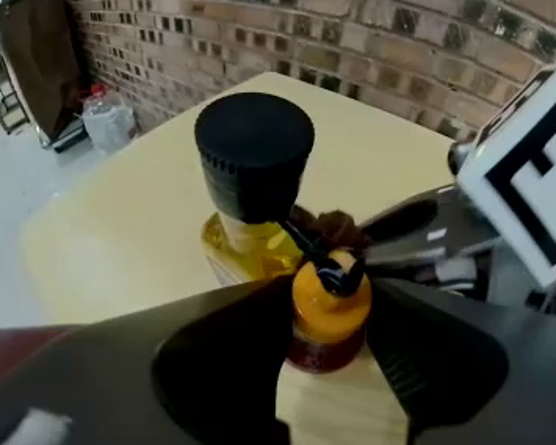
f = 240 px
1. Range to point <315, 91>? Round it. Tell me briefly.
Looks like 47cm.
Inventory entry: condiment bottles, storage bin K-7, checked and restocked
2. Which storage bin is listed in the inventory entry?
K-7
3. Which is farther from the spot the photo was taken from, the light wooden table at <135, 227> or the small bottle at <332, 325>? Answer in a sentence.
The light wooden table, it's more distant.
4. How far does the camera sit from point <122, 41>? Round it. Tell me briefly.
81cm.
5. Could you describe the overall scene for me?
A gripper with dark fingers reaches over a pale yellow tabletop where a few bottle-like containers stand close together. A white panel with a bold black marking and some dark, shiny items are on the right. Behind the table are a brick wall and a patch of light floor with a clear plastic item on it.
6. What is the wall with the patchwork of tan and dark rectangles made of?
Brick
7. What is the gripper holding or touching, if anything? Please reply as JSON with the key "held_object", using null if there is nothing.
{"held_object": "small container with an orange-yellow top and a dark red lower part"}
